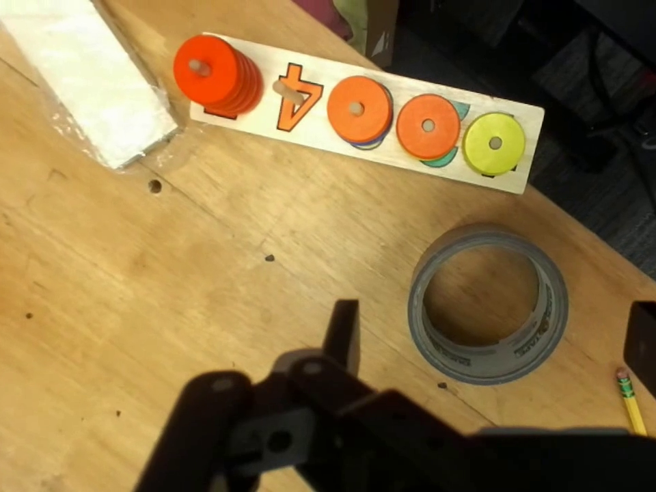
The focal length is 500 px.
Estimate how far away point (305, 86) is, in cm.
30.8
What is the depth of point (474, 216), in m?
0.327
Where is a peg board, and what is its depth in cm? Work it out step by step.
Position in the image: (324, 72)
Edges: (356, 157), (376, 70)
Size in the image = √((376 − 356)² + (157 − 70)²) = 89 px
Real size ≈ 5.3 cm
Distance = focal length × real size / size in the image = 500 × 5.3 / 89 = 29.8 cm
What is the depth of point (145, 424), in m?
0.365
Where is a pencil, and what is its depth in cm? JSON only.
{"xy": [633, 411], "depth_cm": 33.4}
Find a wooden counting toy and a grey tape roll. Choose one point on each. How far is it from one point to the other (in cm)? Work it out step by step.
Wooden counting toy: at (439, 130), depth ≈ 28.7 cm
Grey tape roll: at (490, 364), depth ≈ 30.6 cm
Difference across the image ≈ 14.2 cm
Depth difference = 30.6 − 28.7 = 1.9 cm
Distance = √(difference across the image² + depth difference²) = √(14.2² + 1.9²) = 14.3 cm
